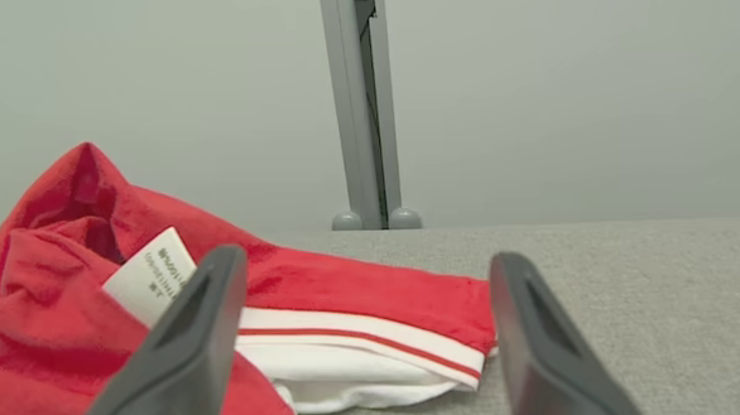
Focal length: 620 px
Find the depth of the surface at 462,191. (Unit: centimeters) Answer in JSON. -> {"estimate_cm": 71.8}
Give me the depth of the surface at 131,394. (Unit: centimeters) Answer in JSON. -> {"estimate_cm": 7.3}
Find which of the surface at 390,341 and the surface at 402,86 lies farther from the camera. Answer in JSON. -> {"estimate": "surface at 402,86"}
